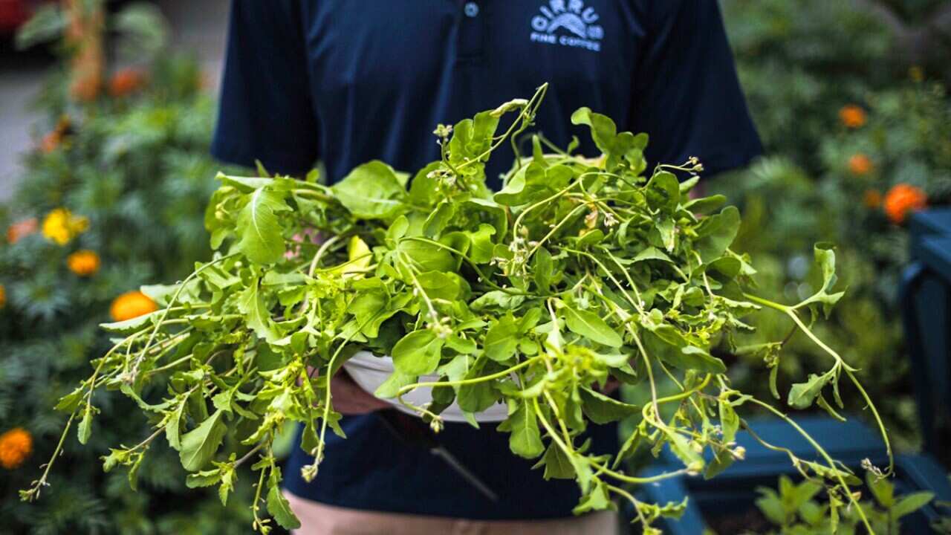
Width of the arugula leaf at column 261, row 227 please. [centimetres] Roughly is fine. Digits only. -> 4
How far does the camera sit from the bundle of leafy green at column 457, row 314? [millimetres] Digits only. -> 1032
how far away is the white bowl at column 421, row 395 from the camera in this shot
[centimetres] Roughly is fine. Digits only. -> 113
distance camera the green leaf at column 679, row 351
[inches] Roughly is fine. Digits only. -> 40
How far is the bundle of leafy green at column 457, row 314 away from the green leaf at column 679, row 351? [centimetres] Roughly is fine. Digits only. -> 18
